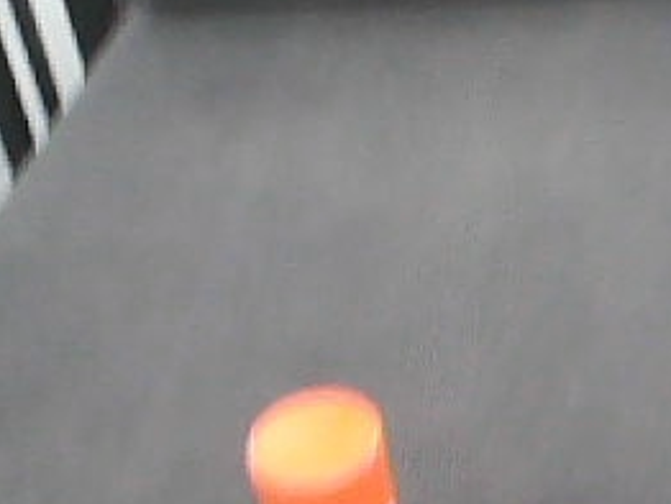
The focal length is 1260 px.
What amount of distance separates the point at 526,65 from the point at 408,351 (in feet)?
0.953

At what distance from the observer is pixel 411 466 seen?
525 mm

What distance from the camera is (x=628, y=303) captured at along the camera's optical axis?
1.947 ft

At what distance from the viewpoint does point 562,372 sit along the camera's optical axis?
1.838 ft

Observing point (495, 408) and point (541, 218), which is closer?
point (495, 408)

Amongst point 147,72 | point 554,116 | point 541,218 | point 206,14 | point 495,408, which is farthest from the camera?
point 206,14

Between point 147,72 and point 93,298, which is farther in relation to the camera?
point 147,72

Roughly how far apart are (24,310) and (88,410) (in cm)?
9.8

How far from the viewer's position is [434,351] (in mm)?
585

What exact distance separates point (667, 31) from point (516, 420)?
386 millimetres

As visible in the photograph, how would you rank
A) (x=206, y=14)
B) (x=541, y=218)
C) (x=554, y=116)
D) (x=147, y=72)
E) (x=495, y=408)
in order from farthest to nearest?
1. (x=206, y=14)
2. (x=147, y=72)
3. (x=554, y=116)
4. (x=541, y=218)
5. (x=495, y=408)

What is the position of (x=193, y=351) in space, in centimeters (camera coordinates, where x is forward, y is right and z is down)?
(61.3, -6.6, 4.7)

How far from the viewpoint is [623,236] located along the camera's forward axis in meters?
0.638

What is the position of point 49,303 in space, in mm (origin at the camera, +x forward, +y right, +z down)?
(667, -143, 26)

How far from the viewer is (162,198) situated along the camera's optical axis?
0.736m

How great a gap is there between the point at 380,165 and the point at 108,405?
223 mm

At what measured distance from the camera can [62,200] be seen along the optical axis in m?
0.753

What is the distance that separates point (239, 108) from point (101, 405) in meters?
0.278

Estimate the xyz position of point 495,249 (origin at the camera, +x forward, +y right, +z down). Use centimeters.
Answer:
(64.5, 8.2, -0.1)

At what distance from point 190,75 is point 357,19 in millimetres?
125

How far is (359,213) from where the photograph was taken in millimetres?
691

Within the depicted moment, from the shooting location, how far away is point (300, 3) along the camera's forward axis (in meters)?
0.934
